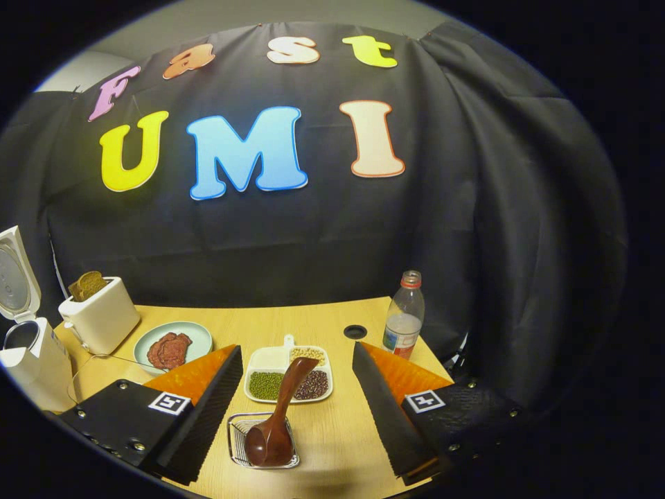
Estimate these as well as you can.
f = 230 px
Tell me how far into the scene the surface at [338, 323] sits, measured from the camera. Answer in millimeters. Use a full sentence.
Relative to the camera, the surface at [338, 323] sits at a depth of 502 millimeters.
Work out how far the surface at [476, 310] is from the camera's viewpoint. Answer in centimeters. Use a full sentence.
Measured from the camera, the surface at [476, 310] is 58.9 centimeters away.
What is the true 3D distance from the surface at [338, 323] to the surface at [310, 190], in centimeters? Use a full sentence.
Measured in 3D, the distance from the surface at [338, 323] to the surface at [310, 190] is 39.7 centimeters.
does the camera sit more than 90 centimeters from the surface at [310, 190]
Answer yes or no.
No
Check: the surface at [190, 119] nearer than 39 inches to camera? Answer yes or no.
Yes
